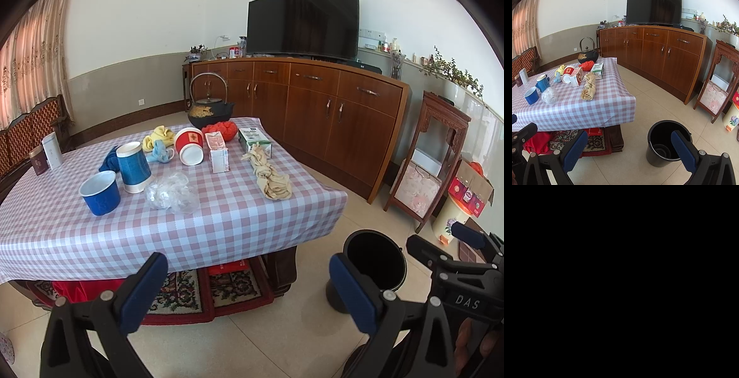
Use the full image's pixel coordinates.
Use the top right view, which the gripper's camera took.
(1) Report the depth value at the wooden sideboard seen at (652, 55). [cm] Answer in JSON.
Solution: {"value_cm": 114.5}
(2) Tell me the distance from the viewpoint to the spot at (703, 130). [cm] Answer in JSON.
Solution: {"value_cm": 65.5}
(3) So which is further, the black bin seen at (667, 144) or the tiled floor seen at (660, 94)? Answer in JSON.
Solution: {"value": "tiled floor"}
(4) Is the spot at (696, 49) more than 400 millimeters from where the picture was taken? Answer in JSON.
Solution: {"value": true}
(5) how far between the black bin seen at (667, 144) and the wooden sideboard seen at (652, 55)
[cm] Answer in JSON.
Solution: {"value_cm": 100.4}
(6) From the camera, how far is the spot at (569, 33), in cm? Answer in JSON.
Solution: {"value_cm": 206.4}
